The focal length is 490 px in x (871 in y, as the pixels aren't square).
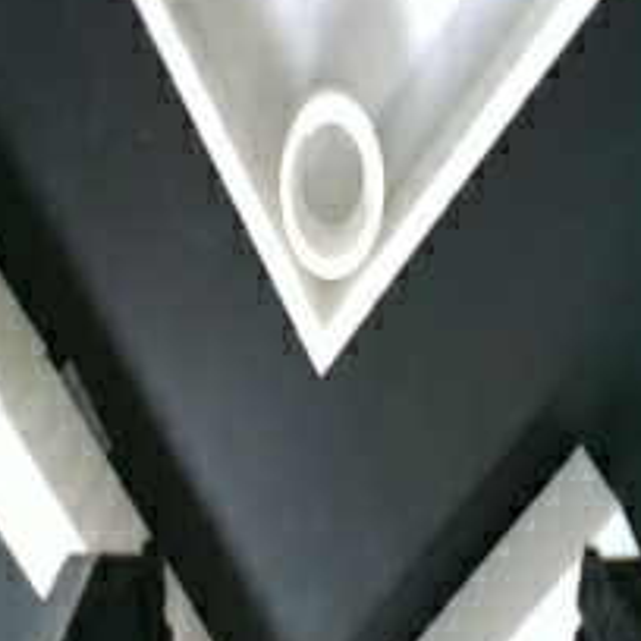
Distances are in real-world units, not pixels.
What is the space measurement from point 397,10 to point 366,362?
0.074m

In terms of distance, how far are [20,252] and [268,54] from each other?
0.101 metres

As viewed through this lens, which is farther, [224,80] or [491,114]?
[224,80]

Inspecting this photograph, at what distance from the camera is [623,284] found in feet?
0.626

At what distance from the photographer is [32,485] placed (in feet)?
0.564

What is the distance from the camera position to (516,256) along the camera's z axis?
188mm

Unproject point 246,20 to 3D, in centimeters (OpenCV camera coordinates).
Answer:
(-2.5, -5.8, 17.2)

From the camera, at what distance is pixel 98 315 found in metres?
0.192

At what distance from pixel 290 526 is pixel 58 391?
92 millimetres

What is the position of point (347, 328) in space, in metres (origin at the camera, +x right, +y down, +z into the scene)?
(0.009, 0.001, 0.160)

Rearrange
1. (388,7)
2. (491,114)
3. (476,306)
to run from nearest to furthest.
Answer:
1. (491,114)
2. (388,7)
3. (476,306)

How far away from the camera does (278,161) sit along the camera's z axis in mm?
178

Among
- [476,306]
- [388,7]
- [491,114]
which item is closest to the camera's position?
[491,114]

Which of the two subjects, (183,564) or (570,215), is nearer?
(570,215)

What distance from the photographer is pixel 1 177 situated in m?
0.183

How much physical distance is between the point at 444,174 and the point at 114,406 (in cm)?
13.5

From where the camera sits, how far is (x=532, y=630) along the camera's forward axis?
180mm

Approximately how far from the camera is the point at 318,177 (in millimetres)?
179

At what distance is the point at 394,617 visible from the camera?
21.5cm

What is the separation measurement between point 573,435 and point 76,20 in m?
0.207

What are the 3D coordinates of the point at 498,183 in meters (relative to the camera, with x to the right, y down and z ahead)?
(0.066, -0.029, 0.184)

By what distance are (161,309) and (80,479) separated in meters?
0.044
